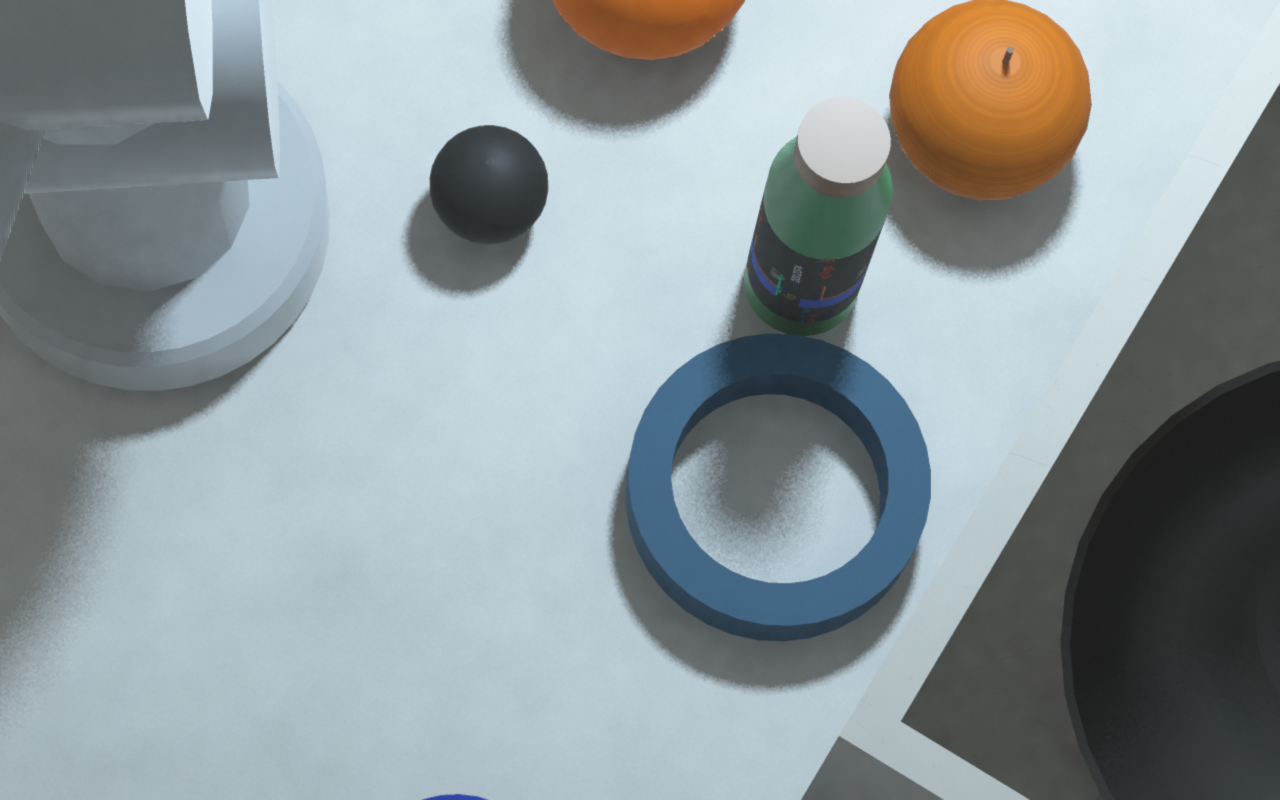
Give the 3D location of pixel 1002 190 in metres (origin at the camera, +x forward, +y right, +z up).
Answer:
(1.052, 0.129, 0.075)

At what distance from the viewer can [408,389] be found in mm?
1055

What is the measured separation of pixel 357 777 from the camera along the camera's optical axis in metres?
1.012

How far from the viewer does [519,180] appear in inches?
40.93

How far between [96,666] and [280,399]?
0.115 metres

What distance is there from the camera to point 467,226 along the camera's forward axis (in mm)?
1045

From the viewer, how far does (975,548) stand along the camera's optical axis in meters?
0.819

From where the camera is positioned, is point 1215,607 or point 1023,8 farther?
point 1023,8

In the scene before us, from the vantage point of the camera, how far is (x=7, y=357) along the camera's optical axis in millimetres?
1051

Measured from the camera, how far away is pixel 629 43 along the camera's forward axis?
1.057m

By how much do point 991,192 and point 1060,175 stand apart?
51 mm

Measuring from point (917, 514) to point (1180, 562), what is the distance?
11.3 cm

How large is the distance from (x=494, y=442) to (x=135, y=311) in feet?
0.441

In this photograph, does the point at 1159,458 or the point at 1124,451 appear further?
the point at 1124,451

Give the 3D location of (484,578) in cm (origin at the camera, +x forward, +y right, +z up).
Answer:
(103.6, -5.5, -6.3)

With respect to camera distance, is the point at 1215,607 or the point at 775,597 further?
the point at 775,597

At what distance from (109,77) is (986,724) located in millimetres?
536

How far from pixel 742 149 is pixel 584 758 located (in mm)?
235

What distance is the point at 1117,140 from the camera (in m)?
1.099

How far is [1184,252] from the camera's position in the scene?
108.3 cm

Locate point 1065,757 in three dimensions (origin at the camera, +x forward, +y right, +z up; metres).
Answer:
(1.024, 0.148, -0.124)
